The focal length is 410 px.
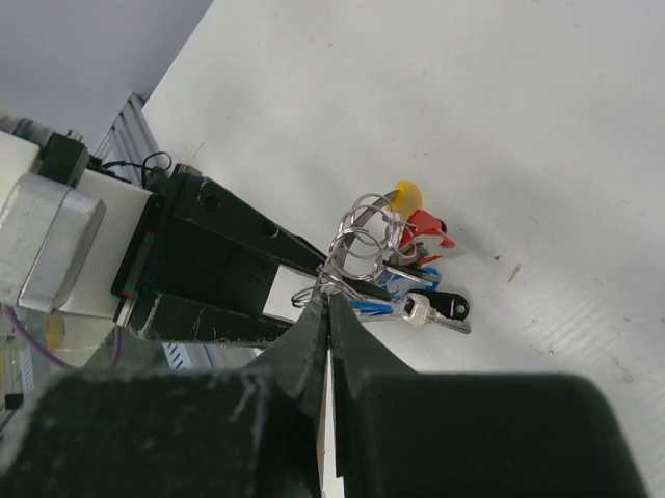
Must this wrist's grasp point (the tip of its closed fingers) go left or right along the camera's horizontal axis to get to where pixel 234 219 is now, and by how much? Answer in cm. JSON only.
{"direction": "left", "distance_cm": 4.4}

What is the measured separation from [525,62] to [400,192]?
0.661 ft

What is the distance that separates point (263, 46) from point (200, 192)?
1.387ft

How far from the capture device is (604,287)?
0.826 feet

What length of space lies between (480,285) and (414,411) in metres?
0.283

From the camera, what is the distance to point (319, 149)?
0.421 meters

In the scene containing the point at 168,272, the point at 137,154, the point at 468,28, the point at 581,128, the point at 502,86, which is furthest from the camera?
the point at 137,154

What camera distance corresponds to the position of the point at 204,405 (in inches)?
1.26

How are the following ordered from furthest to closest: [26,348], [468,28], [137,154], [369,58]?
[26,348] → [137,154] → [369,58] → [468,28]

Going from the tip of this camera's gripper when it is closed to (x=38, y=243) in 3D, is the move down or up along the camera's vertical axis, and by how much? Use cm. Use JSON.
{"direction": "up", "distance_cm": 2.0}

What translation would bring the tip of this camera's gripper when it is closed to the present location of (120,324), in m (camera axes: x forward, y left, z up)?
(0.027, 0.092, -0.014)

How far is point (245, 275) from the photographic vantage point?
20.5cm

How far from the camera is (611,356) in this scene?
0.795 feet

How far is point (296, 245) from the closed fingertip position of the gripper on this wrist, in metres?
0.061

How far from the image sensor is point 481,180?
1.027 ft

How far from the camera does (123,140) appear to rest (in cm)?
69.7

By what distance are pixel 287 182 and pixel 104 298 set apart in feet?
0.934

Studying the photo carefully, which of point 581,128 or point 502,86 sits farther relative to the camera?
point 502,86

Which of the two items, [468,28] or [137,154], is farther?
[137,154]

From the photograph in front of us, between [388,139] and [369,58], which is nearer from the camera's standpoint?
[388,139]

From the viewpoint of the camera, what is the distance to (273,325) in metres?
0.203

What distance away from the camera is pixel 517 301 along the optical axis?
27.9 cm

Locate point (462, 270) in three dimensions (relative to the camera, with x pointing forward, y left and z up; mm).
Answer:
(306, -97, -14)

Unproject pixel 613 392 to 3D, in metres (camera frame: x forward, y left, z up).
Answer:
(0.238, -0.166, -0.084)

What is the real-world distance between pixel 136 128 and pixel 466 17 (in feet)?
1.819

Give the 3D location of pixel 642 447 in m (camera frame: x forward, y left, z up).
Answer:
(0.225, -0.173, -0.110)

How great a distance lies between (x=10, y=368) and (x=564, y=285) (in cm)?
94.4
